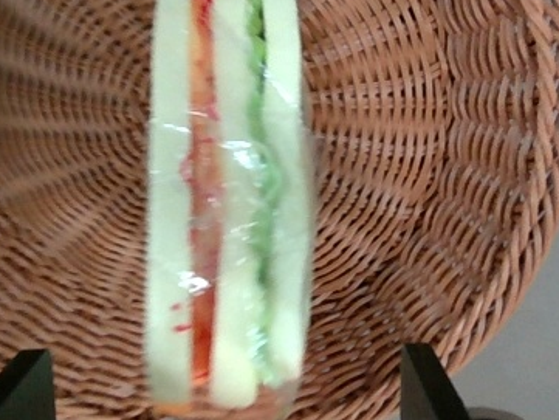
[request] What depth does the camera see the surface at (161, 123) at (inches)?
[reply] 7in.
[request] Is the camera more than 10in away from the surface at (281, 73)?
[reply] No.
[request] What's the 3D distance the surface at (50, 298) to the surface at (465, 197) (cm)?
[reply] 20cm.
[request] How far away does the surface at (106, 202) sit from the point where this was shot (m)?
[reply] 0.28m.
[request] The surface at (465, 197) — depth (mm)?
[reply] 242mm.
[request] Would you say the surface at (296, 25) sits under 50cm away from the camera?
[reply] Yes.
